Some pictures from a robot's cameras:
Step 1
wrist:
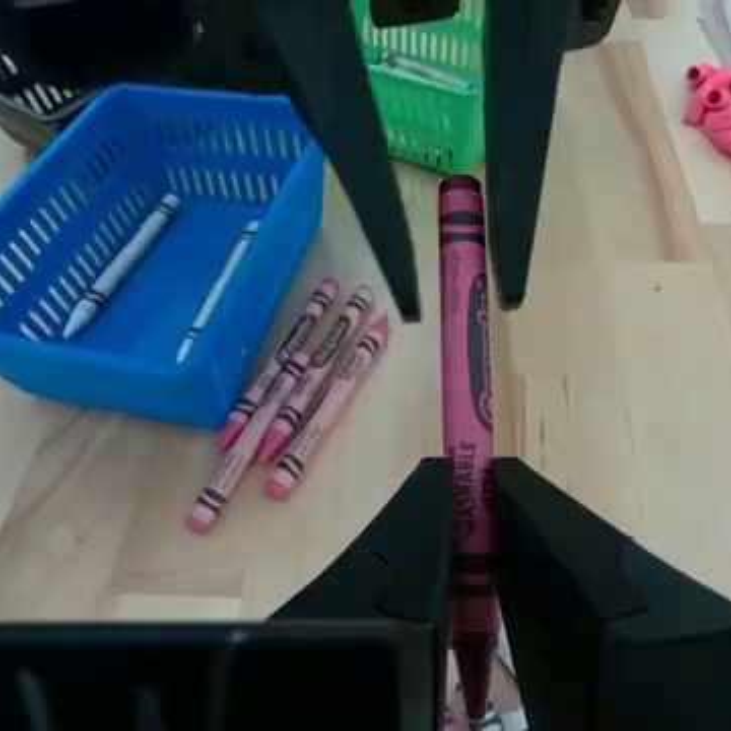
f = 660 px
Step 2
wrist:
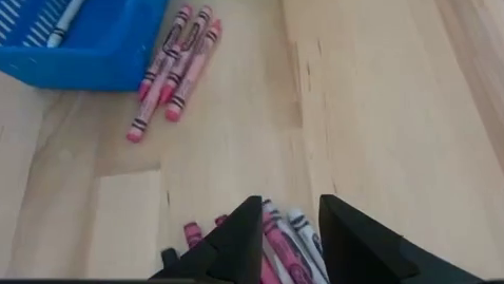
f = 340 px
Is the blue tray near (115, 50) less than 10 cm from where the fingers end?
Nope
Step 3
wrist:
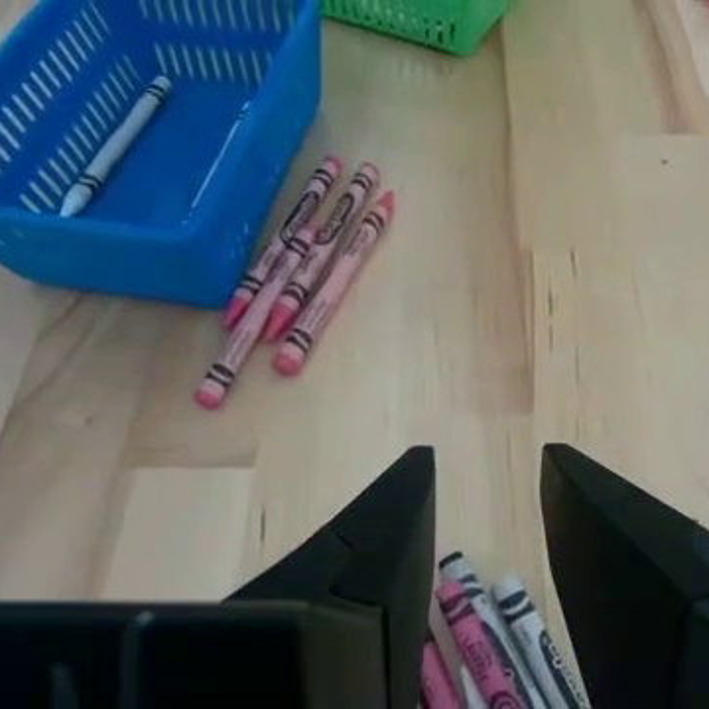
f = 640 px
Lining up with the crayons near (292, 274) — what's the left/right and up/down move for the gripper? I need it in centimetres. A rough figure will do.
left: 7, up: 0
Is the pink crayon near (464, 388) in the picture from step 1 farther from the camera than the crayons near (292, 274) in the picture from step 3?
Nope
